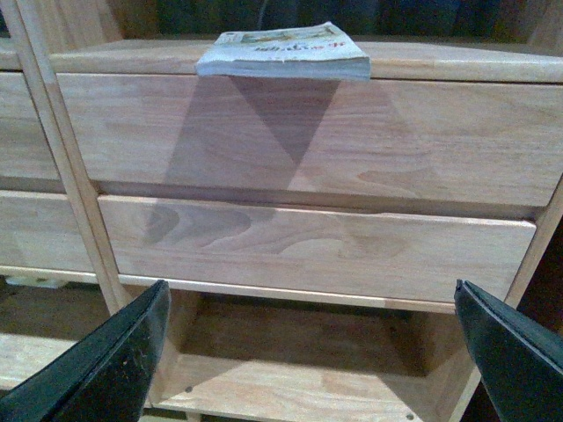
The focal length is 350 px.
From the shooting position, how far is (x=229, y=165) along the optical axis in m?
0.421

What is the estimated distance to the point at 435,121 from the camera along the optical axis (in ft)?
1.192

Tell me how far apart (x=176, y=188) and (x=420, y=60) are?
31.8cm

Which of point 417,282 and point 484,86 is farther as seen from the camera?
point 417,282

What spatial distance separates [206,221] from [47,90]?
0.788ft

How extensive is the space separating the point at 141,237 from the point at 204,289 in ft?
0.407

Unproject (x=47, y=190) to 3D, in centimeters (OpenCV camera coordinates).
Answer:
(-33.1, -3.5, 49.1)

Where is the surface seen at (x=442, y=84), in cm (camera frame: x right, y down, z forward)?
(15.9, -12.9, 34.4)

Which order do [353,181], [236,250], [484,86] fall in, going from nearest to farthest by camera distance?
[484,86] → [353,181] → [236,250]

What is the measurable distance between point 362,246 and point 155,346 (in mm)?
401

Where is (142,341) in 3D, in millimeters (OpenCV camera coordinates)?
(-33, 30, 83)

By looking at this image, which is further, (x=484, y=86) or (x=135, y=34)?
(x=135, y=34)

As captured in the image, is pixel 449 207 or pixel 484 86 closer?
pixel 484 86

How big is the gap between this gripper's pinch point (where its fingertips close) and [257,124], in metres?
0.314

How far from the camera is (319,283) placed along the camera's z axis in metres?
0.510

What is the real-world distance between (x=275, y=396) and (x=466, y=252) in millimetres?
496

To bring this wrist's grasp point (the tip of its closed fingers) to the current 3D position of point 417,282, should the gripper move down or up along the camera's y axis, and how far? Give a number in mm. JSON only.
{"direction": "down", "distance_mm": 72}

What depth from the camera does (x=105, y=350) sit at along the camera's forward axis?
0.232 ft

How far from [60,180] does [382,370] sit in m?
0.719

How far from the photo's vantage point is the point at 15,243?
55.2 cm

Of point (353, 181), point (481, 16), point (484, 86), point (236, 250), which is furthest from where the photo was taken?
point (481, 16)

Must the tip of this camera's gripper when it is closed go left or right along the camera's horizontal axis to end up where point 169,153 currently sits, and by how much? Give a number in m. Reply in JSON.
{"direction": "left", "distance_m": 0.144}

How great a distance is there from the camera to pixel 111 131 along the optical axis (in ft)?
1.373

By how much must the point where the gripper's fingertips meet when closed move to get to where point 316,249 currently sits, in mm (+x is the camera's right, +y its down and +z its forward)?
(39, 24, 377)

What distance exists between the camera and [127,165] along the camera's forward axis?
0.443m

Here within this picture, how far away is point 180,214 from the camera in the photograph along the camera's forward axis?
1.555ft

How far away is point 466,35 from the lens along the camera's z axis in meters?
0.675
